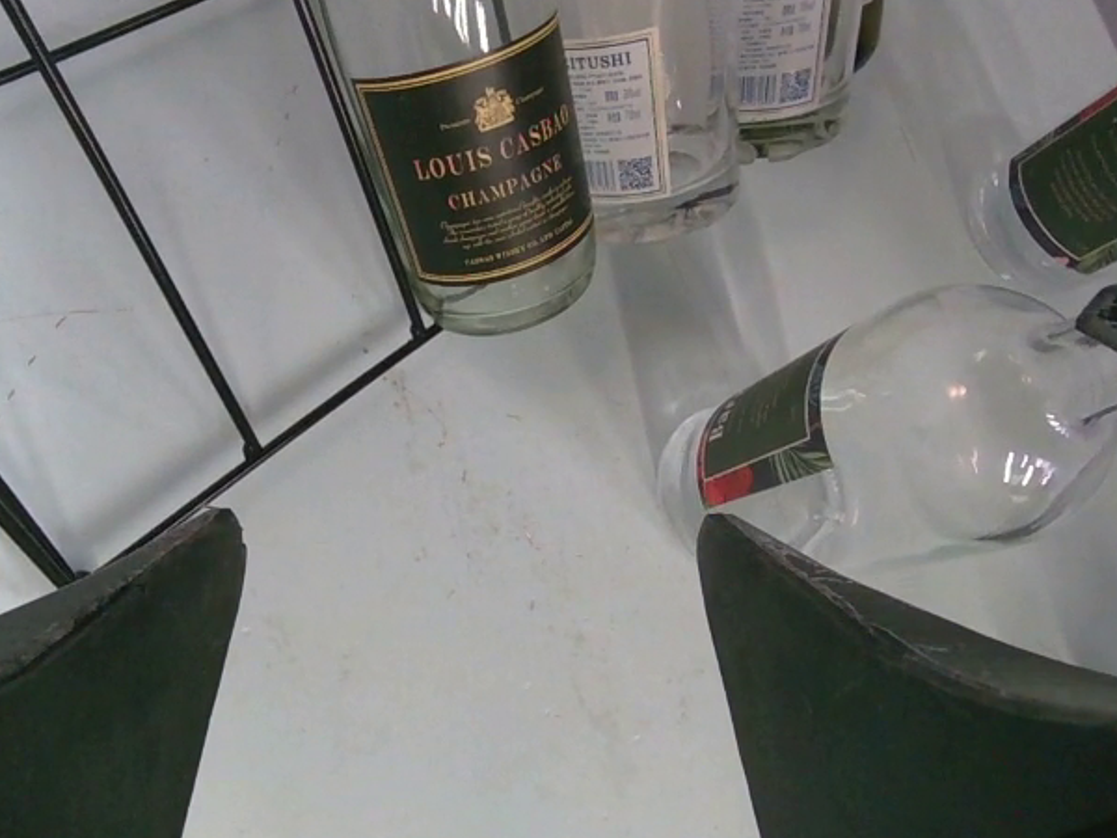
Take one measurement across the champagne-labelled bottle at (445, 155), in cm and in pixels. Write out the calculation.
True span ≈ 7.8 cm
Edges: (368, 167), (580, 135)
Apparent span = √((580 − 368)² + (167 − 135)²) = 214 px
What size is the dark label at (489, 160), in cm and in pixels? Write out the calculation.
True span ≈ 7.7 cm
Edges: (458, 65), (526, 270)
Apparent span = √((526 − 458)² + (270 − 65)²) = 216 px
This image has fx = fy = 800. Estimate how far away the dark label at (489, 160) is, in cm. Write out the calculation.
Distance from the camera = focal length × true span ÷ apparent span = 800 × 7.7 ÷ 216 = 28.5 cm
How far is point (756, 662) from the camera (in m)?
0.120
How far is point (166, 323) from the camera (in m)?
0.331
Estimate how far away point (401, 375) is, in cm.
35.5
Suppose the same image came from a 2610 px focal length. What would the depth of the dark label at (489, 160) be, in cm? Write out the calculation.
Distance from the camera = focal length × true span ÷ apparent span = 2610 × 7.7 ÷ 216 = 93.0 cm
